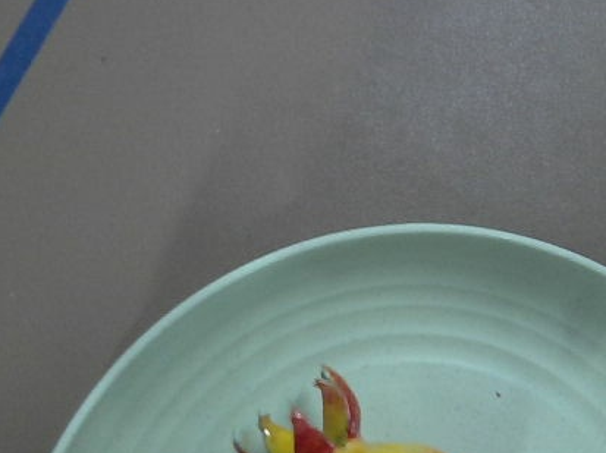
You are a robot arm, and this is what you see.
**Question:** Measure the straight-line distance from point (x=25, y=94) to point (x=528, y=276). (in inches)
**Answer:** Around 6.9 inches, point to point.

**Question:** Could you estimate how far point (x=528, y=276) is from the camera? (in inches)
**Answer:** Somewhere near 7.9 inches.

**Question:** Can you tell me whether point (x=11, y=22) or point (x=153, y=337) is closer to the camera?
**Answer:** Point (x=153, y=337) sits closer.

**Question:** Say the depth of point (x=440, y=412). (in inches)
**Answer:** Somewhere near 8.3 inches.

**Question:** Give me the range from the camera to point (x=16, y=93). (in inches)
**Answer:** Maybe 9.2 inches.

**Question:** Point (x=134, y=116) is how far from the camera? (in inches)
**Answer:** I'd say 9.2 inches.

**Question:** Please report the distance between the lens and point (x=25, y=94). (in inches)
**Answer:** Maybe 9.2 inches.

